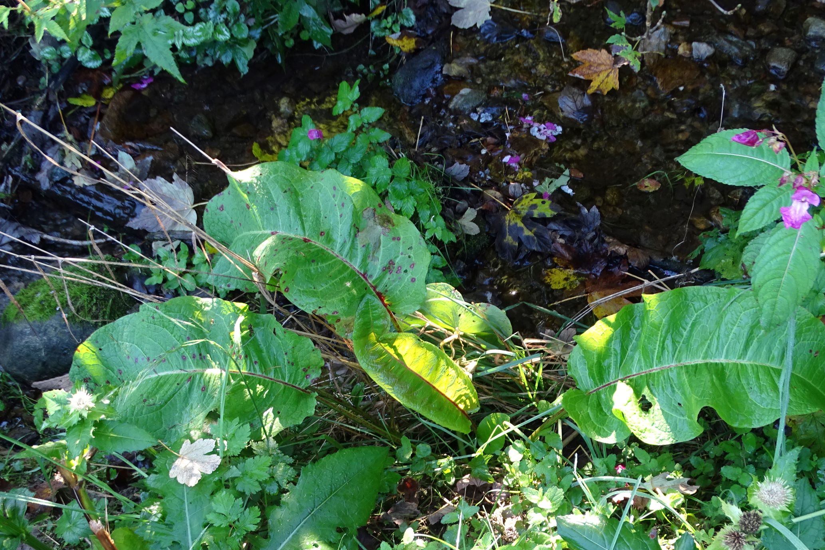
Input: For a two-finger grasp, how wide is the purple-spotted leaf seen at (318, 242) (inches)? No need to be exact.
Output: 6
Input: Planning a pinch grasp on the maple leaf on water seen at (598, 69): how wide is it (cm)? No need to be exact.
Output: 8
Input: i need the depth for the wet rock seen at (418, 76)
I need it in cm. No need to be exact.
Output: 120
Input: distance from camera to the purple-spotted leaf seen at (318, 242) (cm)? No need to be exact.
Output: 83
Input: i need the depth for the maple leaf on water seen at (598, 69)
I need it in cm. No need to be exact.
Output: 115
